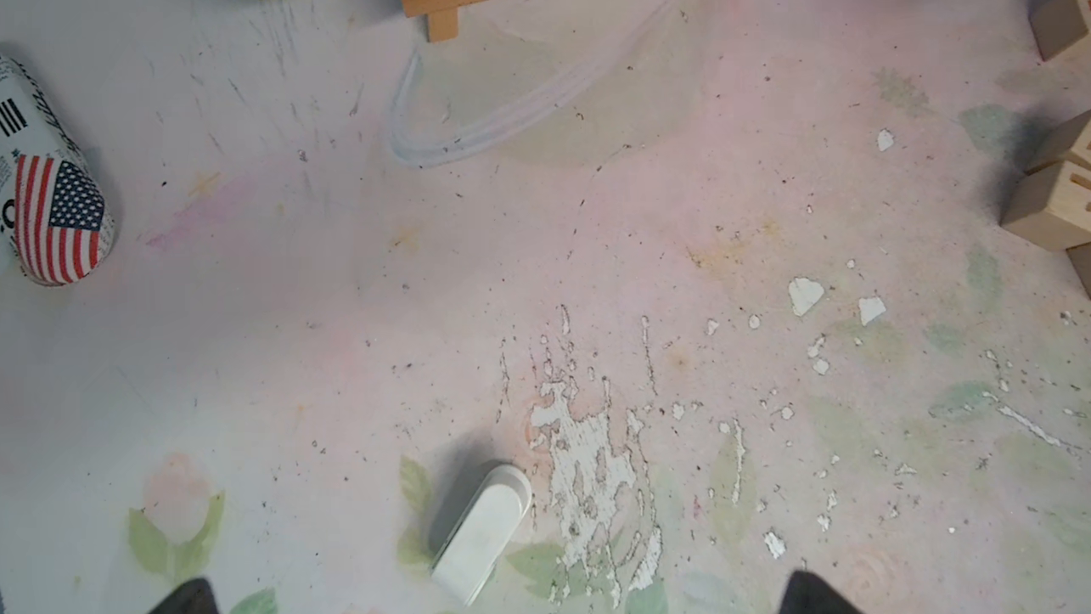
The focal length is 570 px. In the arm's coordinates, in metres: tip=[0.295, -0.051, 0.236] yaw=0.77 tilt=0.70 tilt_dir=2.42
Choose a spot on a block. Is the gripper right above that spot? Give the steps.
Block: at (1062, 203)
Where the gripper would land: (526, 454)
Error right in the image ≈ 0.273 m
Error up in the image ≈ 0.118 m
Image right, in the arm's axes = (cos(yaw), sin(yaw)) = (cos(0.77), sin(0.77)) = (0.718, 0.696)
Image up, in the arm's axes = (-sin(yaw), cos(yaw)) = (-0.696, 0.718)
Move = error right × image right + error up × image up = 0.273 × (0.718, 0.696) + 0.118 × (-0.696, 0.718) = (0.114, 0.275) m
Target = tip + move = (0.295, -0.051) + (0.114, 0.275) = (0.409, 0.224) m
Length of the move = √(0.114² + 0.275²) = 0.298 m
Lined up (within 0.02 m)? 0.298 ≥ 0.02, so no
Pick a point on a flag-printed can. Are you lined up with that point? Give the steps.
Flag-printed can: at (20, 160)
Where the gripper would land: (526, 454)
Error right in the image ≈ -0.294 m
Error up in the image ≈ 0.157 m
Image right, in the arm's axes = (cos(yaw), sin(yaw)) = (cos(0.77), sin(0.77)) = (0.718, 0.696)
Image up, in the arm's axes = (-sin(yaw), cos(yaw)) = (-0.696, 0.718)
Move = error right × image right + error up × image up = -0.294 × (0.718, 0.696) + 0.157 × (-0.696, 0.718) = (-0.320, -0.092) m
Target = tip + move = (0.295, -0.051) + (-0.320, -0.092) = (-0.025, -0.143) m
Length of the move = √((-0.320)² + (-0.092)²) = 0.333 m
Lined up (within 0.02 m)? 0.333 ≥ 0.02, so no
